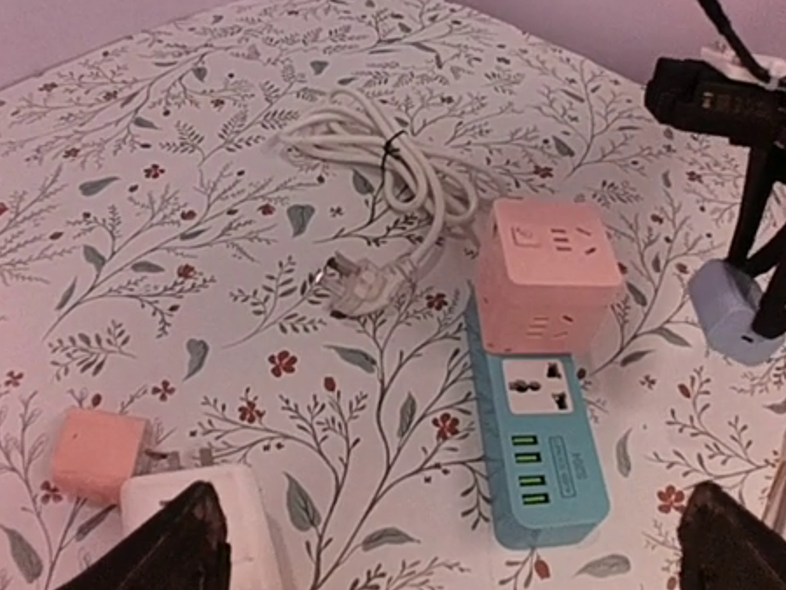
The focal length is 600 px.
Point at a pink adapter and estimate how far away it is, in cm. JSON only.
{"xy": [547, 273], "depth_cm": 27.6}
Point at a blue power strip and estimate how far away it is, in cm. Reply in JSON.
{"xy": [547, 486], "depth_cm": 25.5}
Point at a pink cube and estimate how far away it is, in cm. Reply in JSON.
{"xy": [100, 444], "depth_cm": 22.8}
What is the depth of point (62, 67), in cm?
50.4
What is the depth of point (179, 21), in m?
0.608
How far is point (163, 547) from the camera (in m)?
0.071
